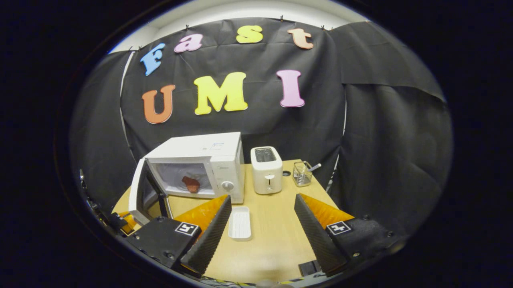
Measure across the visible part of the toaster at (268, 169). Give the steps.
Real size ≈ 12.0 cm
Opposite edges: (252, 171), (282, 168)
Size in the image = √((282 - 252)² + (171 - 168)²) = 30 px
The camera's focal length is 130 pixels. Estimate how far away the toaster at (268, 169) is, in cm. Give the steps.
Depth = focal length · real size / size in the image = 130 · 12.0 / 30 = 52.0 cm
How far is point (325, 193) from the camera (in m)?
0.496
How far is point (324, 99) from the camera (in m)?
0.776
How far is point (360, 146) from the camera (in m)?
0.667
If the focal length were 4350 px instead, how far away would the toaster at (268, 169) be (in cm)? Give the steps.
Depth = focal length · real size / size in the image = 4350 · 12.0 / 30 = 1740.0 cm
